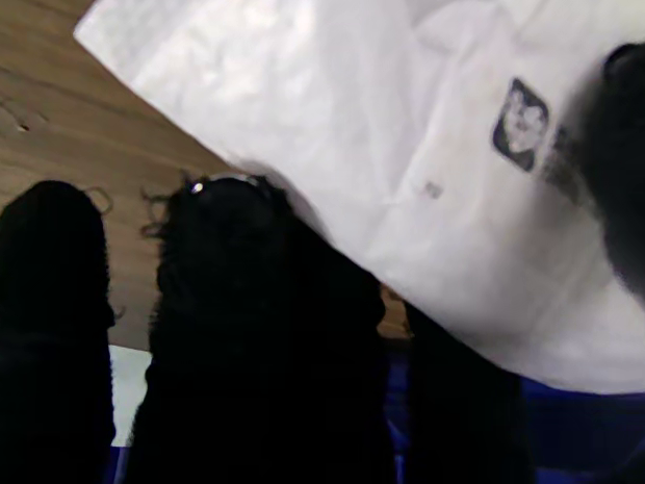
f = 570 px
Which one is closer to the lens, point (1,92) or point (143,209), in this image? point (1,92)
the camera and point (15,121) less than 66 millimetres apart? no
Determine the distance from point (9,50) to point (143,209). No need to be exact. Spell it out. sixty-four millimetres
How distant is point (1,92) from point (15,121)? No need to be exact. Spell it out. ten millimetres
